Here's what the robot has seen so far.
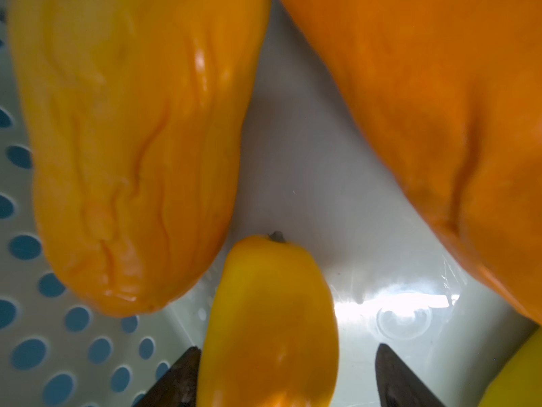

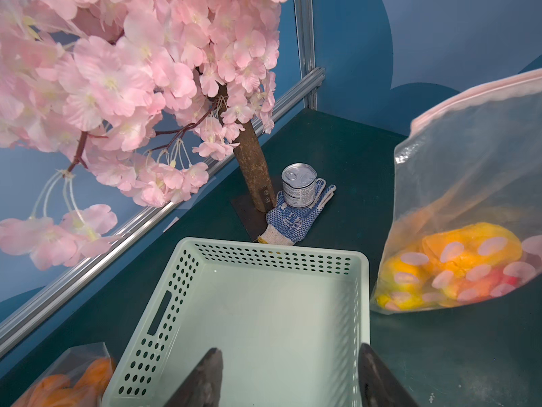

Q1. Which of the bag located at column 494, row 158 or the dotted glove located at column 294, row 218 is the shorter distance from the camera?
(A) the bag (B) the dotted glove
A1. A

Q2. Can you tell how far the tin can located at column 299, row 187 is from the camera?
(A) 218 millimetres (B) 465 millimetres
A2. B

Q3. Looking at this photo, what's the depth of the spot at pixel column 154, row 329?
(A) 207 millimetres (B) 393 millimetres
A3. B

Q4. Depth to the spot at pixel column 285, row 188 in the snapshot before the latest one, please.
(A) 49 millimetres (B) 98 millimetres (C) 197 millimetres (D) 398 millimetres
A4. B

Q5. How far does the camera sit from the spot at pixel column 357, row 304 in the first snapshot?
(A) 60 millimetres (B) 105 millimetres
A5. B

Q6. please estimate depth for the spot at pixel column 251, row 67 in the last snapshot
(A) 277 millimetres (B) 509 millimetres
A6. A

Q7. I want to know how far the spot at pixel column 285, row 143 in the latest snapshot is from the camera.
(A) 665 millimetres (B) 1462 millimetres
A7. A

